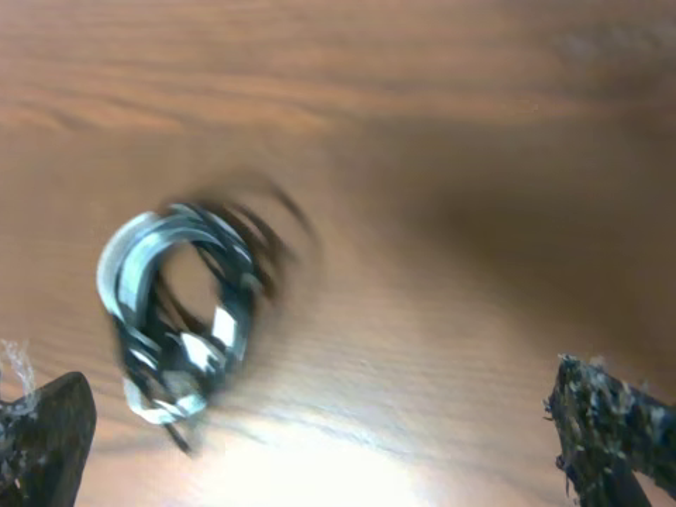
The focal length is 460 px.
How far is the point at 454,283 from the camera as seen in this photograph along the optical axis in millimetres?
224

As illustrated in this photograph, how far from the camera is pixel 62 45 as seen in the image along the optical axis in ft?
0.99

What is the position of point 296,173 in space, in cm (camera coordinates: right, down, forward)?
(-2.3, -4.4, 25.1)

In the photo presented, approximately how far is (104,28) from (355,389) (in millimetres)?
284

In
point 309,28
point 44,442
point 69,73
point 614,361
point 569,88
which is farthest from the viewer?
point 69,73

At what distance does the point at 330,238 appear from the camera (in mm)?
240

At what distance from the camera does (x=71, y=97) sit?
0.961ft

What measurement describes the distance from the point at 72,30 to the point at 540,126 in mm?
307

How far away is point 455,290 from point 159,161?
0.609ft

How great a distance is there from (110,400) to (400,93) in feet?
0.77

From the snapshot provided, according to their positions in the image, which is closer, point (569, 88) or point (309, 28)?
point (569, 88)

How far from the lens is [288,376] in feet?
0.76

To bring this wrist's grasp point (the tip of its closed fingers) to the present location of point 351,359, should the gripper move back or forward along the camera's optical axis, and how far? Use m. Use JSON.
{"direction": "forward", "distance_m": 0.132}

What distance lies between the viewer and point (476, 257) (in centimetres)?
22.4

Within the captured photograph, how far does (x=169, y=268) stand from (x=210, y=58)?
131 mm

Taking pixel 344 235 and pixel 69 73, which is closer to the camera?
pixel 344 235

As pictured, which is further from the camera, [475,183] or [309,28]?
[309,28]

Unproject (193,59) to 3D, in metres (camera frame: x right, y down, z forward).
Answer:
(-0.090, -0.121, 0.278)

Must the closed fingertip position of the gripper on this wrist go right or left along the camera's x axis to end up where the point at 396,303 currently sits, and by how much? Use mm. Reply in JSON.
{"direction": "right", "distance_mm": 34}

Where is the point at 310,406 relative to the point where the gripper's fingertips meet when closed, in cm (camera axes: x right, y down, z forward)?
(-0.8, 4.2, 13.2)

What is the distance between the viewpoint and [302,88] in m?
0.26

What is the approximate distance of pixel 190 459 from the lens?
0.23 meters

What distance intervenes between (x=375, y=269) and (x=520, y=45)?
137 millimetres

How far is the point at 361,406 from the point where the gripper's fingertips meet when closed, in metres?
0.14

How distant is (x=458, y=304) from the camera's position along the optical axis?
0.729ft

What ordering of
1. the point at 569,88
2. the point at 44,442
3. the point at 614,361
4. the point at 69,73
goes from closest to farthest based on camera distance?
1. the point at 44,442
2. the point at 614,361
3. the point at 569,88
4. the point at 69,73

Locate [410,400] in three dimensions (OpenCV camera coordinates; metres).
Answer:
(0.034, 0.070, 0.218)
